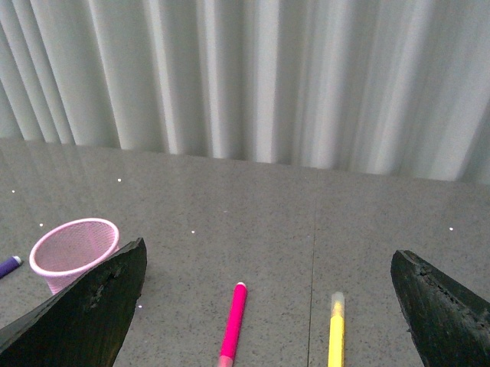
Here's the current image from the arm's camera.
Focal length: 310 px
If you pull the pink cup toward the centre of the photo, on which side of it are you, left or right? Right
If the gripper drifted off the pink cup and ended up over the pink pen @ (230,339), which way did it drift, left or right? Right
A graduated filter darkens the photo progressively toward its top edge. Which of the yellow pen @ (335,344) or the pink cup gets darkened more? The pink cup
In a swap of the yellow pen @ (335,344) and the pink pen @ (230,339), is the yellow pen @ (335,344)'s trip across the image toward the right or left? Left
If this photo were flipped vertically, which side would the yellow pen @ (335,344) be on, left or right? Right
